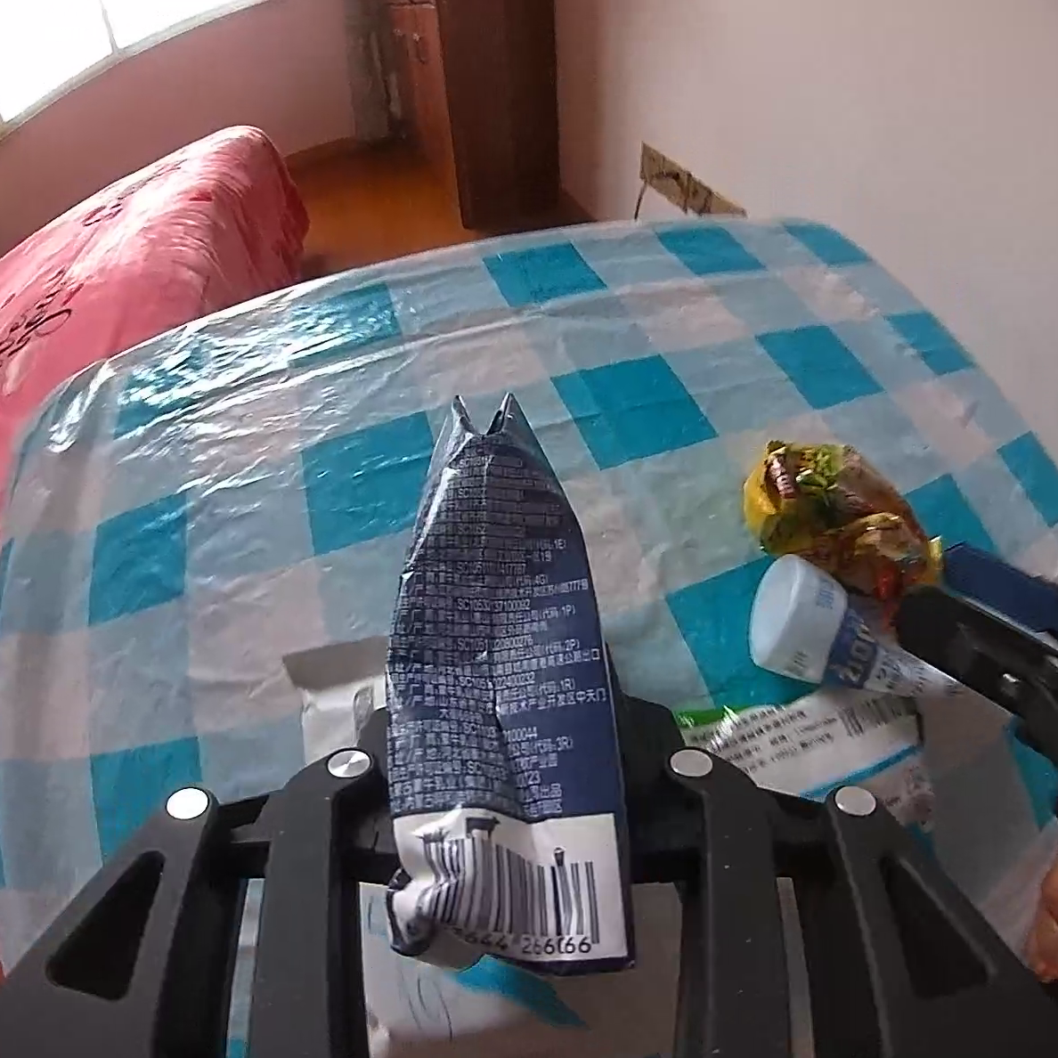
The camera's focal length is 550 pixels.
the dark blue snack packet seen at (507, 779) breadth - 3.4 cm
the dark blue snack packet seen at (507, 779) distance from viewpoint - 7.1 cm
